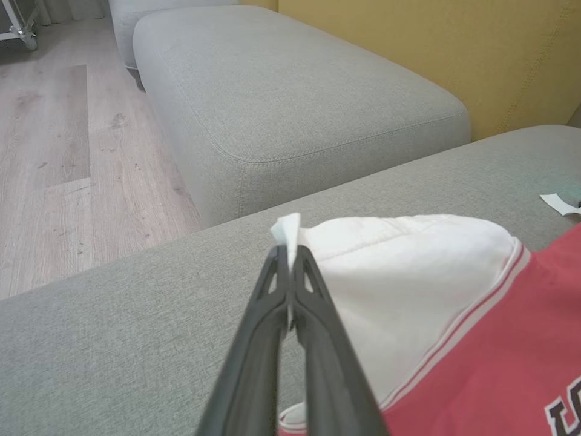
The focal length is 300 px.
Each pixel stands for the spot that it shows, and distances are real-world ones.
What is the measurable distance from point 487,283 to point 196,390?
17.4cm

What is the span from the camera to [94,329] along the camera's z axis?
206mm

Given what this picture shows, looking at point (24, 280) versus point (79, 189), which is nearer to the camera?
point (24, 280)

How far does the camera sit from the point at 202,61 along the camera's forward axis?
0.67 meters

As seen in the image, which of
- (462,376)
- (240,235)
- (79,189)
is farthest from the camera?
(79,189)

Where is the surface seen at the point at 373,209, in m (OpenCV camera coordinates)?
(0.086, -0.009, 0.309)

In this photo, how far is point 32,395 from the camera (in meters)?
0.17

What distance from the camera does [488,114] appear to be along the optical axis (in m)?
0.64

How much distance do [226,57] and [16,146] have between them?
0.94m

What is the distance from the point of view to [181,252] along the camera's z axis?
271 millimetres

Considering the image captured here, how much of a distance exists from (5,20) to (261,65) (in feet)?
6.27

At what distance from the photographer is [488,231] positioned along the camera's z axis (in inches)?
5.99

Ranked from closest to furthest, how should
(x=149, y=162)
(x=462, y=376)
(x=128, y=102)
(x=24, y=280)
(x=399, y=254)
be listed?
(x=399, y=254), (x=462, y=376), (x=24, y=280), (x=149, y=162), (x=128, y=102)

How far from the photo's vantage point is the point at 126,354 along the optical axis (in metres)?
0.19

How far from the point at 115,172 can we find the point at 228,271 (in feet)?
2.92

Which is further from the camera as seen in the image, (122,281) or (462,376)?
(122,281)

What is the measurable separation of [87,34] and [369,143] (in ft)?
8.49

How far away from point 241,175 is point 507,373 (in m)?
0.38

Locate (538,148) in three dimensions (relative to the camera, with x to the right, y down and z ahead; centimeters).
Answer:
(36.3, -10.2, 42.6)

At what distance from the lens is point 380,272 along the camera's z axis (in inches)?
5.03

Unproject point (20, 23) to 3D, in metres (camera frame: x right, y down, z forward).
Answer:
(-1.510, -1.089, 1.587)

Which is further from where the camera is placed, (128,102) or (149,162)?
(128,102)

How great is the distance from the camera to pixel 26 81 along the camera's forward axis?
1475 millimetres
